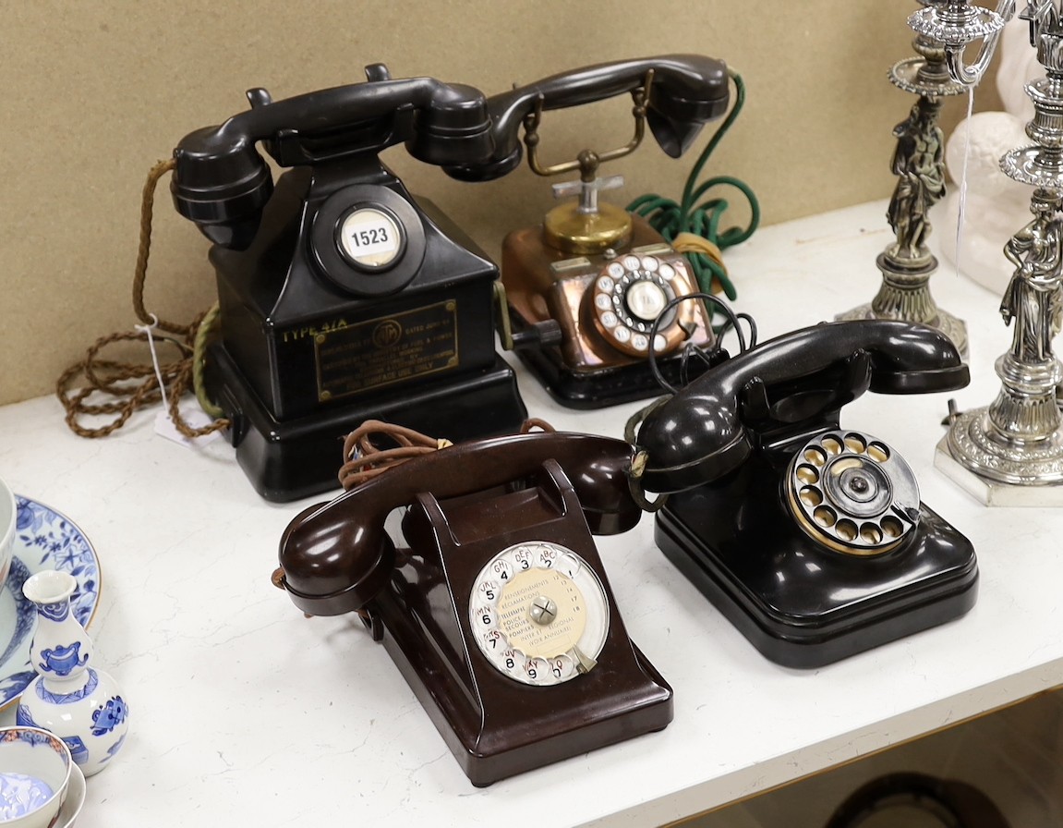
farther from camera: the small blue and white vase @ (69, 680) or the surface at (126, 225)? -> surface at (126, 225)
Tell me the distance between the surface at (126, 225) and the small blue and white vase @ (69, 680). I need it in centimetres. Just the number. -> 44.5
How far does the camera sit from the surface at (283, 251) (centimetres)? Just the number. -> 132.3
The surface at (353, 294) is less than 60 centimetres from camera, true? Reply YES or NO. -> NO
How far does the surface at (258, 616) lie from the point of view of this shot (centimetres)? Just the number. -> 127.5
